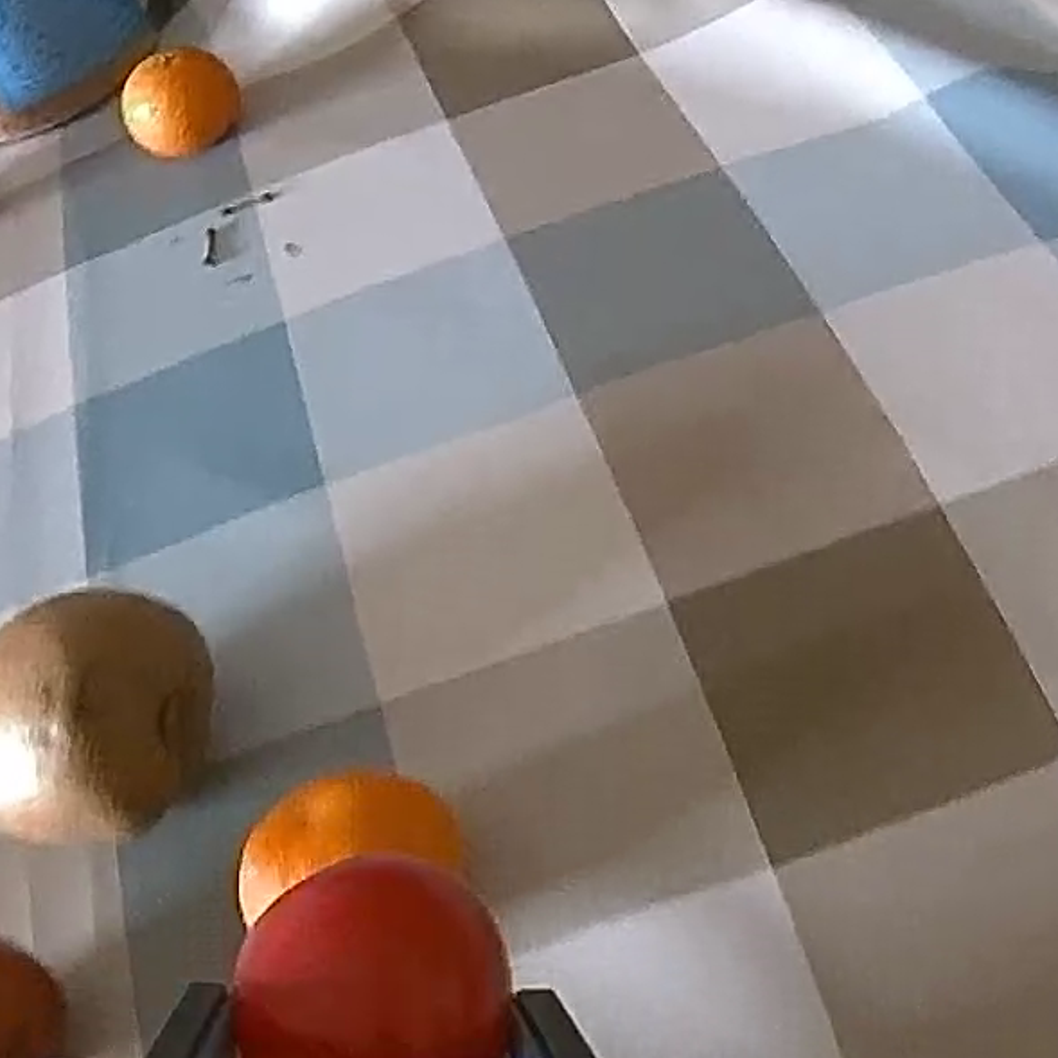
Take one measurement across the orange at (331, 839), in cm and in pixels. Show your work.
True size ≈ 3.9 cm
Endpoints: (239, 861), (451, 811)
Apparent size = sqrt((451 - 239)^2 + (861 - 811)^2) = 218 px
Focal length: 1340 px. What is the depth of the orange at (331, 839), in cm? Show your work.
Depth = focal length * true size / apparent size = 1340 * 3.9 / 218 = 24.0 cm
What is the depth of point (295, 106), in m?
0.407
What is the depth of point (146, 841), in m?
0.283
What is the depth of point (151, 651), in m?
0.259
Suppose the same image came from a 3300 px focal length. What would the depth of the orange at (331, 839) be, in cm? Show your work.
Depth = focal length * true size / apparent size = 3300 * 3.9 / 218 = 59.0 cm
